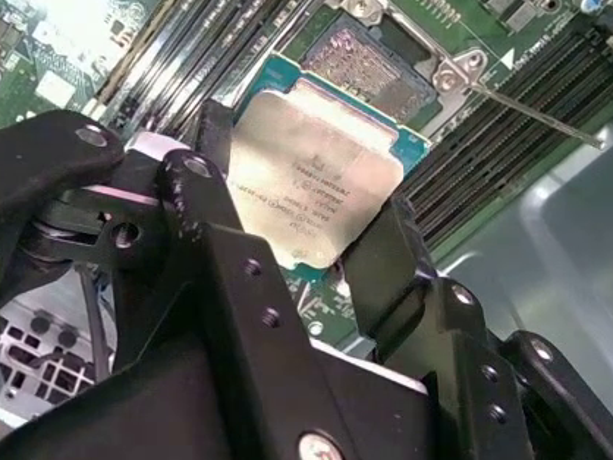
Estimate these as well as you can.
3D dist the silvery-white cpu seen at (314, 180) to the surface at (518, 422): 7cm
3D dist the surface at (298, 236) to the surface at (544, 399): 7cm
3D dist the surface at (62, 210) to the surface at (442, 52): 17cm
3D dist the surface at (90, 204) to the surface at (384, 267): 7cm
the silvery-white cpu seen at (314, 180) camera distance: 14cm
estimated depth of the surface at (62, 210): 10cm
